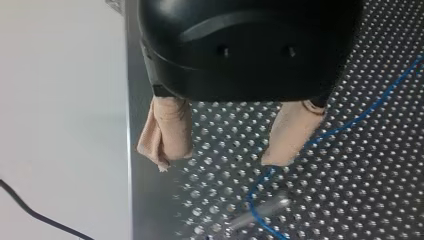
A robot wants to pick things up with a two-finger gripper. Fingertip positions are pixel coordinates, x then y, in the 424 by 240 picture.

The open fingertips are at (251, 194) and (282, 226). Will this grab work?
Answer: Yes

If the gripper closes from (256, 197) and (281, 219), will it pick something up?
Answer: Yes

